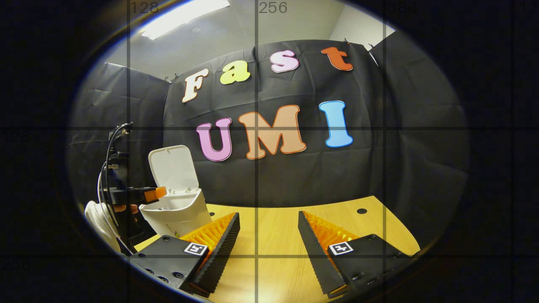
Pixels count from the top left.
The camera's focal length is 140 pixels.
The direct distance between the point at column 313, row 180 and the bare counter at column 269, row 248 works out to 45.2 cm.
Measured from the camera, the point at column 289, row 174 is 73.2 cm away.
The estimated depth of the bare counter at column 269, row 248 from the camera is 39.7 cm.
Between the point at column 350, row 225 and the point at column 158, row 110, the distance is 167.1 cm.
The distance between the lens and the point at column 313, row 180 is 70.3 cm.
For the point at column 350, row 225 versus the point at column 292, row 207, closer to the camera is the point at column 350, row 225.
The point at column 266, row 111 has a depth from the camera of 71.8 cm.
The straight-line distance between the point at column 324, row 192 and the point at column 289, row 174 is 22.2 cm.
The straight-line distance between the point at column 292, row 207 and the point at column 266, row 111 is 63.0 cm.
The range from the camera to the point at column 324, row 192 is 69.5 cm.
